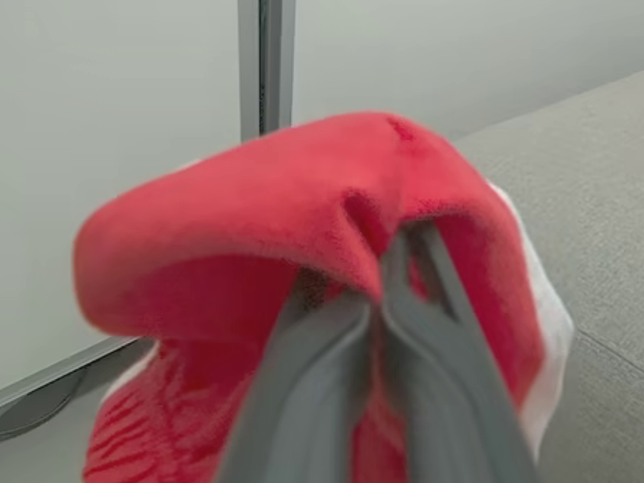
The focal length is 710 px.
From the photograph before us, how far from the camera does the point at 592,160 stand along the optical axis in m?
0.56

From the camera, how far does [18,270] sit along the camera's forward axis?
2.262 ft

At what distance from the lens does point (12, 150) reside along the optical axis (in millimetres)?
631

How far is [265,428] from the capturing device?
6.9cm

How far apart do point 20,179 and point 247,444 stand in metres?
0.64

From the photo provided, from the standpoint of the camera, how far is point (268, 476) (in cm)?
6.4

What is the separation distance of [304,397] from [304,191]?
0.03 metres

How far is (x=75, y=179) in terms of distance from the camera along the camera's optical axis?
68.3cm

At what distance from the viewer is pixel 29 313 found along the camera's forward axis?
720 millimetres

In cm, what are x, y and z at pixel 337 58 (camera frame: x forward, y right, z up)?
(82.4, 2.0, 21.9)

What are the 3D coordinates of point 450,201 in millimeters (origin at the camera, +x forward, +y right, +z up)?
(96, 18, 6)

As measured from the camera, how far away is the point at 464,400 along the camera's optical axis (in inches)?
2.74

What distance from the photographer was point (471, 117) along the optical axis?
3.460 feet

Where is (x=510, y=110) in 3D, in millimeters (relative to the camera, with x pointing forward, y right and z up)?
(1120, 312, 216)
